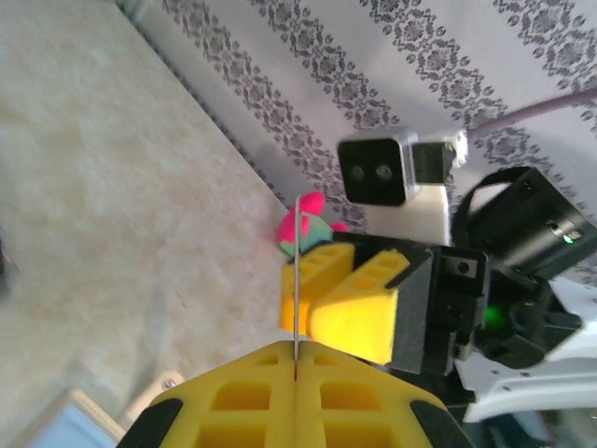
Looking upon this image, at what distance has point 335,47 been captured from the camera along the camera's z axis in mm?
623

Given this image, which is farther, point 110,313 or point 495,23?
point 495,23

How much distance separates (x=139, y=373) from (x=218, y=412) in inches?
11.65

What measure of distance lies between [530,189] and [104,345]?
1.123 ft

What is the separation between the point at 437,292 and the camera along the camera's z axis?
0.198 metres

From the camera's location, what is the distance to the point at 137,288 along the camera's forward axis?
360 millimetres

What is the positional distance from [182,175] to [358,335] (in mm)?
415

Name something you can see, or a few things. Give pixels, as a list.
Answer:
- thin card (297, 280)

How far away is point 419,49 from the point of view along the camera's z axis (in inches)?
22.88

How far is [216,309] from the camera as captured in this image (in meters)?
0.417

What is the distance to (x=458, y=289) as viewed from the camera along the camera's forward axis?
0.197 meters

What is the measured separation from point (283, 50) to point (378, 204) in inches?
21.18

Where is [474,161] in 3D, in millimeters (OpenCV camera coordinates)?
(297, -108, 595)

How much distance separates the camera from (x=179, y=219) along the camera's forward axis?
45.7 centimetres

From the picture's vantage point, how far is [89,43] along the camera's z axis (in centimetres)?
53.0

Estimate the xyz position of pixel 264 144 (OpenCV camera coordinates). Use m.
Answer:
(-0.055, -0.164, 0.728)

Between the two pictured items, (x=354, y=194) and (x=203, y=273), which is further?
(x=203, y=273)

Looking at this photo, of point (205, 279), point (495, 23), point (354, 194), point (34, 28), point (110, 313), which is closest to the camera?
point (354, 194)
